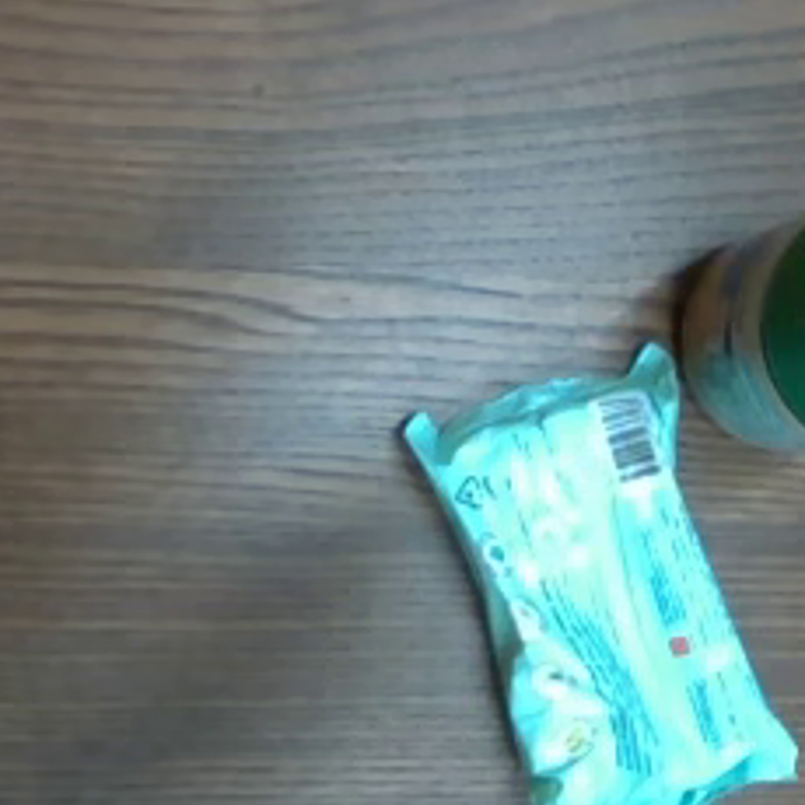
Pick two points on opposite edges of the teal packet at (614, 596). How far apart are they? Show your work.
Physical span ≈ 6.3 cm
Edges: (491, 637), (707, 567)
Span in the image = sqrt((707 - 491)^2 + (637 - 567)^2) = 227 px
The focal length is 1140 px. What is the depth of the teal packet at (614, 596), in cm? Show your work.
Depth = focal length * physical span / span in the image = 1140 * 6.3 / 227 = 31.6 cm
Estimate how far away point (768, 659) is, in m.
0.347
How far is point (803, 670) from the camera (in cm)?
34.9
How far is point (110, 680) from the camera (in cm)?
31.1
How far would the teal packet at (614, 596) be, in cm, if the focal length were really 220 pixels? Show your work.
Depth = focal length * physical span / span in the image = 220 * 6.3 / 227 = 6.1 cm
